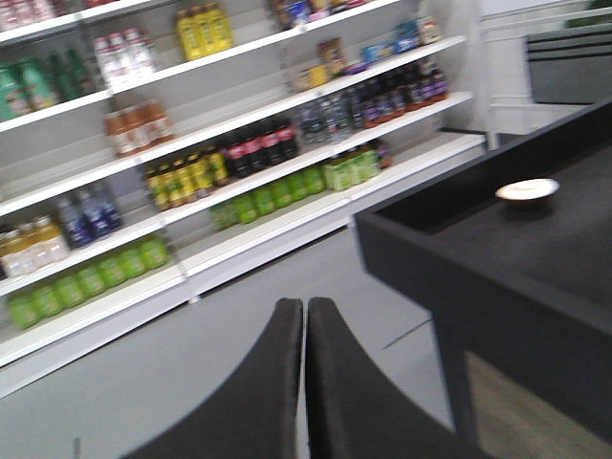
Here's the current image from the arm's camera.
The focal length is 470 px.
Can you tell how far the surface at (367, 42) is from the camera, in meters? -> 2.76 m, roughly.
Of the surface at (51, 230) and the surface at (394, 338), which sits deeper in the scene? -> Looks like the surface at (51, 230).
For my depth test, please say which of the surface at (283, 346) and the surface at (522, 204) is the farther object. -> Farther: the surface at (522, 204)
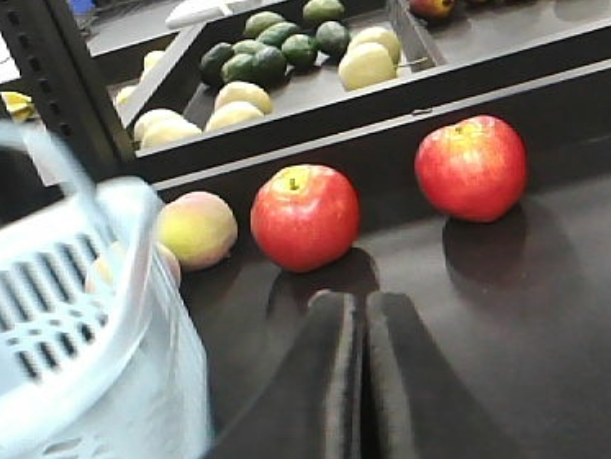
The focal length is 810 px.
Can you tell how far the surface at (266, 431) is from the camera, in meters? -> 0.08 m, roughly.
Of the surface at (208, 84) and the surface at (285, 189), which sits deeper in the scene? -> Looks like the surface at (208, 84).
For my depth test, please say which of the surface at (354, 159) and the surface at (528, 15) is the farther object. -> Farther: the surface at (528, 15)
